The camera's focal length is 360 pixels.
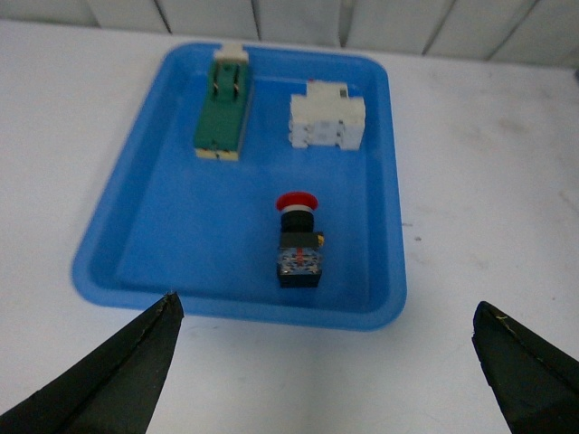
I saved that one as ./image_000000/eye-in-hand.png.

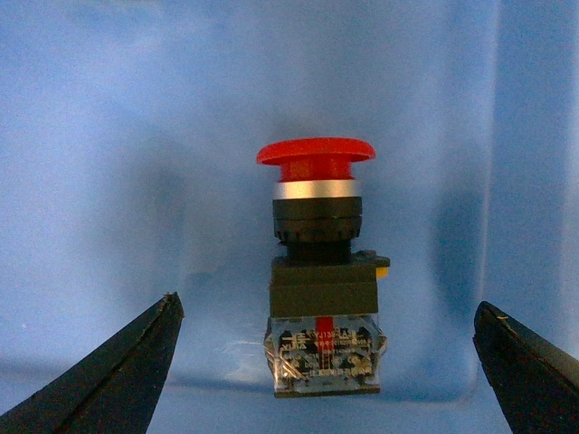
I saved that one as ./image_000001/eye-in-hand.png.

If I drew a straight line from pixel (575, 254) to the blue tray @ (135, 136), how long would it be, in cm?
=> They're about 17.2 cm apart.
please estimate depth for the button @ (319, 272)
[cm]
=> Its depth is about 10.6 cm.
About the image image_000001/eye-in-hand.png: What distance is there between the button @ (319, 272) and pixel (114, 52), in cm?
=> Approximately 11.9 cm.
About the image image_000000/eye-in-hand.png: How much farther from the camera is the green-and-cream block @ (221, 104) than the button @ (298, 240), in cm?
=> Approximately 9.0 cm.
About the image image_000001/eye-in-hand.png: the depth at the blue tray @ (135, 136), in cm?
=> Estimated at 14.0 cm.
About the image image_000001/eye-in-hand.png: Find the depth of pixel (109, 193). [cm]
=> Maybe 14.0 cm.
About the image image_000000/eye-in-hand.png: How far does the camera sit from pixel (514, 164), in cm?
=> 39.9 cm.
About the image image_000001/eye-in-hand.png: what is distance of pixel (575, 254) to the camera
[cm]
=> Maybe 13.2 cm.
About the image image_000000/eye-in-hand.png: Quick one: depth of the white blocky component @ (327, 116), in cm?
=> Close to 37.5 cm.
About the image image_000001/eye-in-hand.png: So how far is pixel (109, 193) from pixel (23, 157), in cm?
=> Estimated: 3.7 cm.
